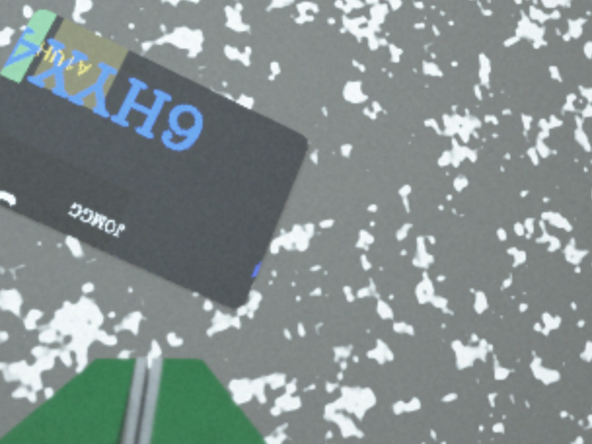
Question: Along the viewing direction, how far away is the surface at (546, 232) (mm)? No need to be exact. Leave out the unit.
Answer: 215

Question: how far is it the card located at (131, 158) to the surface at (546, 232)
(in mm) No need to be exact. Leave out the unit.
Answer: 130

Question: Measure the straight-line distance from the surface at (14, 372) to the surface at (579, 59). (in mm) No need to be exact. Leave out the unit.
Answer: 199

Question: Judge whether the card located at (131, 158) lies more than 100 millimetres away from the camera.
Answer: Yes

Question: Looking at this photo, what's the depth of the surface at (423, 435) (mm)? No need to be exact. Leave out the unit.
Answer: 194

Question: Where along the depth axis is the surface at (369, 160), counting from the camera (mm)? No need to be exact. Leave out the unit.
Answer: 199

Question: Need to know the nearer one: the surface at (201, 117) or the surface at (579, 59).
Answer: surface at (201, 117)

